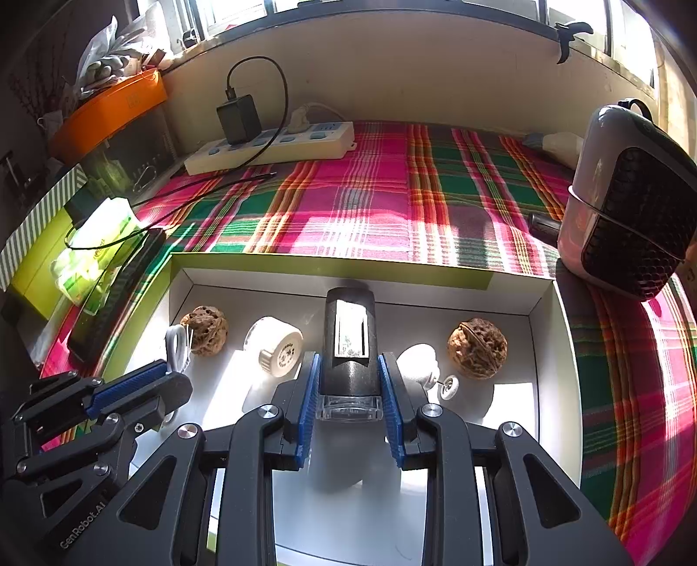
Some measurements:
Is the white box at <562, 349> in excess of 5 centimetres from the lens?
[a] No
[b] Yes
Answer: b
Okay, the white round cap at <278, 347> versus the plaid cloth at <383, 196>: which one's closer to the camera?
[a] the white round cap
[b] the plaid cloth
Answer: a
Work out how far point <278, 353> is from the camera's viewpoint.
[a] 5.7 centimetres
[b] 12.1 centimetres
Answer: b
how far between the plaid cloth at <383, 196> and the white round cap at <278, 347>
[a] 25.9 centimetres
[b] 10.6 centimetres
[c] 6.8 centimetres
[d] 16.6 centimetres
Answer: d
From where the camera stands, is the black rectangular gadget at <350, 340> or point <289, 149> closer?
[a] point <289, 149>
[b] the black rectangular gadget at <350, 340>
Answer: b
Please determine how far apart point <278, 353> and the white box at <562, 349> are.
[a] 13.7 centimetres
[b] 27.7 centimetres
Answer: a
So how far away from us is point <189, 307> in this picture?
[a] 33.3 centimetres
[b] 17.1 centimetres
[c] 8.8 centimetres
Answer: b
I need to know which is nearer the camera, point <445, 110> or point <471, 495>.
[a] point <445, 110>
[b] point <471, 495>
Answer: b
